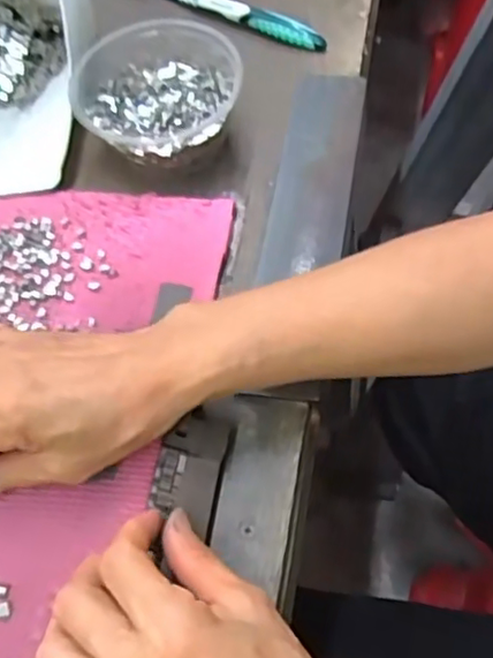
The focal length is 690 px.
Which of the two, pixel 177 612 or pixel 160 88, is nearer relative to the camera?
pixel 177 612

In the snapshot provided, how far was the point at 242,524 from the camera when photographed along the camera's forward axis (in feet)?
1.153

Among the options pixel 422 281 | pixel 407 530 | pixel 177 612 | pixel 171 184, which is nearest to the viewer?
pixel 177 612

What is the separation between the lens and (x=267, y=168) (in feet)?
1.536

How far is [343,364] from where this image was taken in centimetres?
33.5

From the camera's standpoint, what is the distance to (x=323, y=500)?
1.026 m

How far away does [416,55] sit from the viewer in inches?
57.07

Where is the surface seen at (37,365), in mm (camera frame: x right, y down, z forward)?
(-93, 17, 319)

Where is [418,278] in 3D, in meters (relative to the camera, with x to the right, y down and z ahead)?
(0.081, -0.023, 0.320)

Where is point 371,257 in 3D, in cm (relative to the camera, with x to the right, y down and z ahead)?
(6.1, -3.4, 33.7)

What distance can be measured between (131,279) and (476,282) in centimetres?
20.4

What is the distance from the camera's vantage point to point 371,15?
1.784 ft

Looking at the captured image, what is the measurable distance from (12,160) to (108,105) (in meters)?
0.077

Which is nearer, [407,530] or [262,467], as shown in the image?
[262,467]

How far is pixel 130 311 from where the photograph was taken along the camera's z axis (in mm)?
409

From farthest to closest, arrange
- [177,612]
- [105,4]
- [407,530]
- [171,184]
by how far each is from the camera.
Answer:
[407,530]
[105,4]
[171,184]
[177,612]

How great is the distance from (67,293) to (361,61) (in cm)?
27.3

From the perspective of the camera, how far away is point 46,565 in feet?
1.125

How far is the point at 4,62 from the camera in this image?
51.2cm

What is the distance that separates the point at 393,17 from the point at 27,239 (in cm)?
124.4

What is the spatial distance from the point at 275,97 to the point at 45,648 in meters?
0.385

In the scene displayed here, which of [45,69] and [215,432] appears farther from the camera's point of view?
[45,69]

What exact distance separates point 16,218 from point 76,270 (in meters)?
0.060
